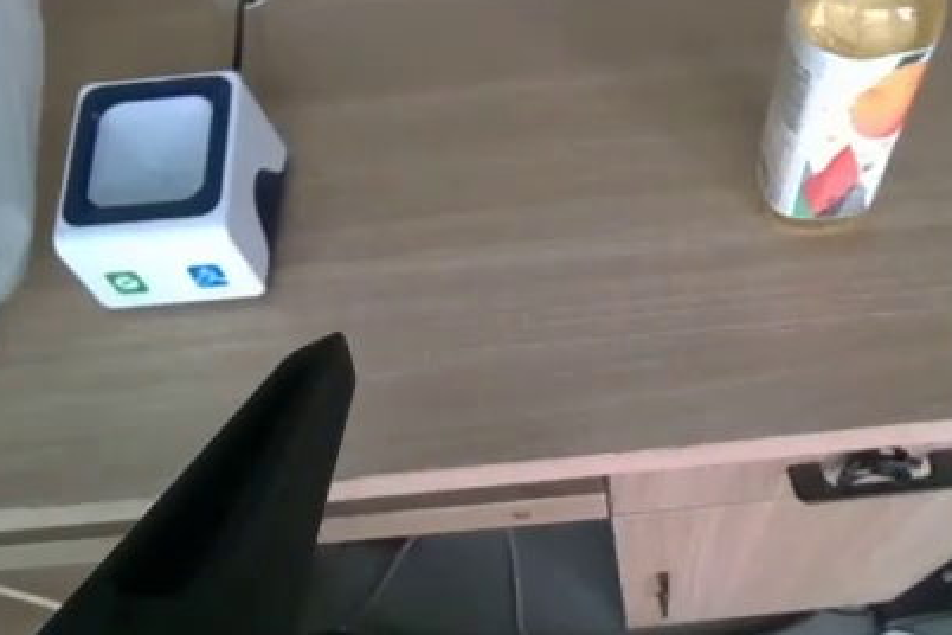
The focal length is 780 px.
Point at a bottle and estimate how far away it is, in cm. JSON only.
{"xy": [867, 15], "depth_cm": 32.8}
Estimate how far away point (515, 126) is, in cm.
49.2
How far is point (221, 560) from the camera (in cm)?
8.0
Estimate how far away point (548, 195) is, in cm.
46.6
